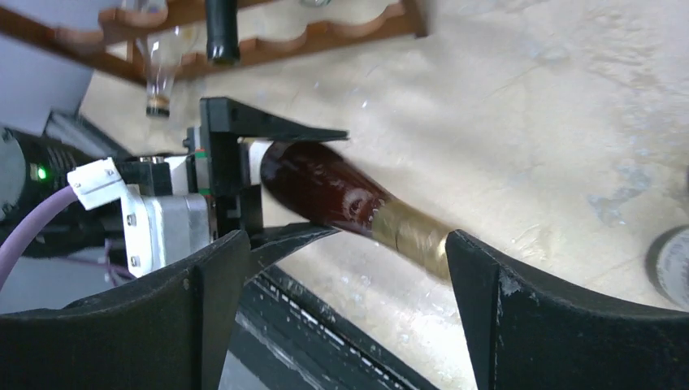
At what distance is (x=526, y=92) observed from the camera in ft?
1.174

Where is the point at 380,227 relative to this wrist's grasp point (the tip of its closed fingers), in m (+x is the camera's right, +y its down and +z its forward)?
(0.022, 0.003, 0.093)

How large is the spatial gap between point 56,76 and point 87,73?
0.150 feet

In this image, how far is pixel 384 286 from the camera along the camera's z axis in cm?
40.5

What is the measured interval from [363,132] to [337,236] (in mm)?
128

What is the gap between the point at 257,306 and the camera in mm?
459

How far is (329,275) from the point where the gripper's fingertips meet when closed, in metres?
0.292

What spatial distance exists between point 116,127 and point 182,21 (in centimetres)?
31.1

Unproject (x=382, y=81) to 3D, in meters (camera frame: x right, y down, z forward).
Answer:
(0.037, -0.140, 0.414)

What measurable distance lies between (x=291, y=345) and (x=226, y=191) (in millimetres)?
279

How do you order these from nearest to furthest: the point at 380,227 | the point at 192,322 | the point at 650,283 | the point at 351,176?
the point at 192,322 → the point at 380,227 → the point at 351,176 → the point at 650,283

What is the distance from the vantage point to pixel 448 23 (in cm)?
38.9

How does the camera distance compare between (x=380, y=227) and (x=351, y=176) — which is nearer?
(x=380, y=227)

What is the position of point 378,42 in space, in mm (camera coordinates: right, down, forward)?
(32, -188, 417)

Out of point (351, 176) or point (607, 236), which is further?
point (607, 236)

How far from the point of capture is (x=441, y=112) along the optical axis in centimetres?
38.8

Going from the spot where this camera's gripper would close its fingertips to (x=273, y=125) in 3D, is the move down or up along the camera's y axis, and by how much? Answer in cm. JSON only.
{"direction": "up", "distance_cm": 6.8}

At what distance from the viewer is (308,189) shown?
28.3 centimetres

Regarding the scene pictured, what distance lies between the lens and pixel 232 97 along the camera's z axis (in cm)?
49.1

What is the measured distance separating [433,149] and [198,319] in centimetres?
33.2

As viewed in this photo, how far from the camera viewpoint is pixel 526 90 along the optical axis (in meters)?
0.358

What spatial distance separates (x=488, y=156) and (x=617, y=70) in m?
0.139

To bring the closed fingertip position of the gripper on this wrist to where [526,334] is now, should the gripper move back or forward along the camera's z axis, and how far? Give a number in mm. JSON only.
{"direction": "back", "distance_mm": 66}

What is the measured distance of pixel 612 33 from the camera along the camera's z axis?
1.092 ft

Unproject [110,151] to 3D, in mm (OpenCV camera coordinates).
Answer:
(-400, -82, 580)

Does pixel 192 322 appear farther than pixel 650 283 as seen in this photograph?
No

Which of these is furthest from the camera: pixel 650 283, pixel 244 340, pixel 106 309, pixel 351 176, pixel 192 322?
pixel 244 340
